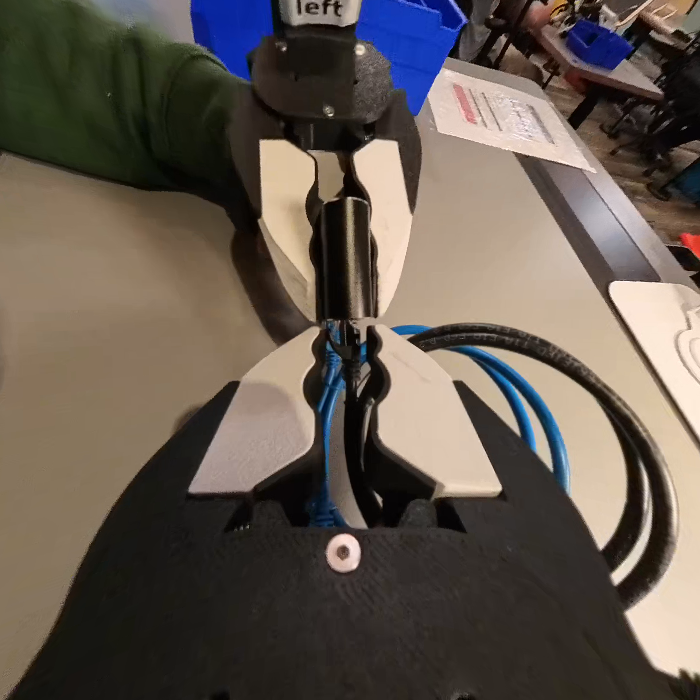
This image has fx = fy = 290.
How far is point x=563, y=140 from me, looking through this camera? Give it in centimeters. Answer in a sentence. From where the picture was taken, point x=563, y=140 is about 50.9cm away.
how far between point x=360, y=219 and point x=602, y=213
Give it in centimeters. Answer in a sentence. In the real scene, point x=360, y=219 and point x=602, y=213 are separated by 48.9cm, point to point.
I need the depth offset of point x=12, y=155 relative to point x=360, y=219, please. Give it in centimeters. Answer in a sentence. Point x=12, y=155 is farther from the camera than point x=360, y=219 by 10.2cm.
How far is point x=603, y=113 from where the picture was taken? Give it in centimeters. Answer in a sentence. The camera sees point x=603, y=113 at a depth of 340.5cm.
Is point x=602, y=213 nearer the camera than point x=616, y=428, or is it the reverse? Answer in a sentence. Of point x=602, y=213 and point x=616, y=428, the camera is closer to point x=616, y=428.
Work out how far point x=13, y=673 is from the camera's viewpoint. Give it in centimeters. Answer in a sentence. The z-distance from the camera to point x=13, y=673 is 12.0cm.
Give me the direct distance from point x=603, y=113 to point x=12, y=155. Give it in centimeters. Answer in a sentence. From point x=603, y=113 to point x=12, y=155 it is 520.0cm.
